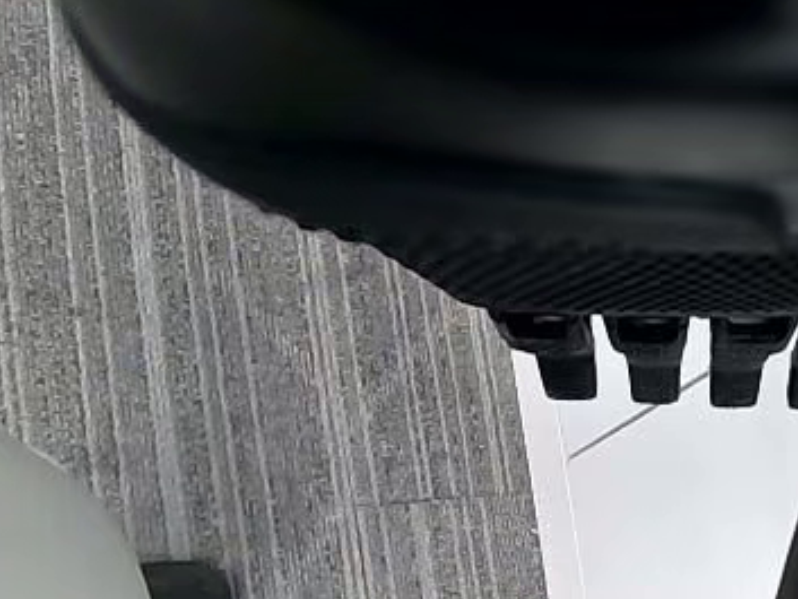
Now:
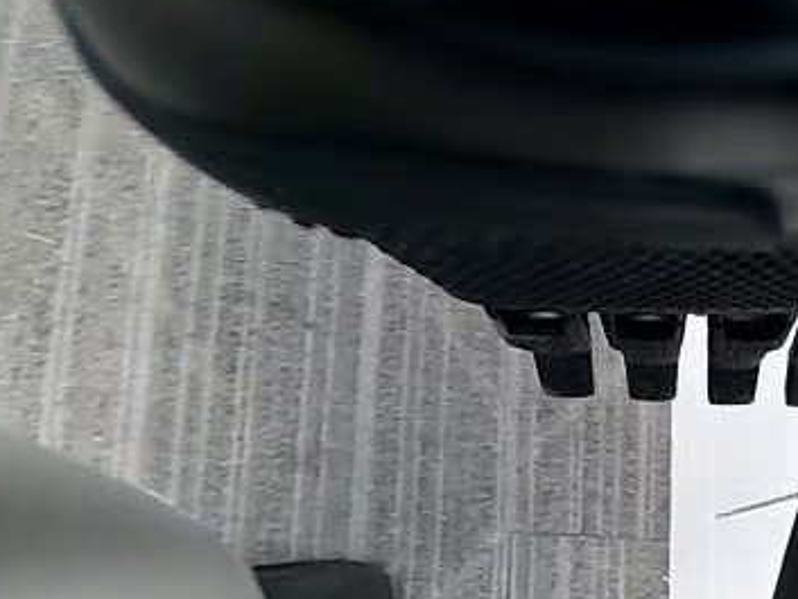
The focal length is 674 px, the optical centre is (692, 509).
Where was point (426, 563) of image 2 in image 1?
[262, 552]
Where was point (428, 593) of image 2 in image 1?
[271, 582]
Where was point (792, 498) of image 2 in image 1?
[628, 423]
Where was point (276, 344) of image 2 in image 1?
[41, 337]
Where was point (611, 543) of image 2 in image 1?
[469, 503]
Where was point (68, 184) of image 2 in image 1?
out of view
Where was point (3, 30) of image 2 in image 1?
out of view
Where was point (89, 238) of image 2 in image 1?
out of view
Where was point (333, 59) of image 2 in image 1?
on the gripper
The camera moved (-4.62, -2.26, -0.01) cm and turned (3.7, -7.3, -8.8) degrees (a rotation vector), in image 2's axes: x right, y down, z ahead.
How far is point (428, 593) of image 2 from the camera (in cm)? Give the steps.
In image 1: (271, 582)
Lens distortion: small
With the camera's turn undone = (271, 582) rotated by (-3.7, 7.3, 8.8) degrees = (371, 565)
Disparity in x = 371 - 428 = -57 px
Pixels from centre = 371 - 692 = -321 px
Depth = (focal length × move right - pixels from centre × move ahead) / disparity = (674 × (-4.62) - (-321) × (-0.01)) / (-57) = (-3113.88 - 3.21) / (-57) = -3117.09 / (-57) = 54.7 cm
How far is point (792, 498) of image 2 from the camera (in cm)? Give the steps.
In image 1: (628, 423)
Lens distortion: small
With the camera's turn undone = (628, 423) rotated by (-3.7, 7.3, 8.8) degrees = (724, 465)
Disparity in x = 724 - 792 = -68 px
Pixels from centre = 724 - 692 = 32 px
Depth = (focal length × move right - pixels from centre × move ahead) / disparity = (674 × (-4.62) - 32 × (-0.01)) / (-68) = (-3113.88 - (-0.32)) / (-68) = -3113.56 / (-68) = 45.8 cm
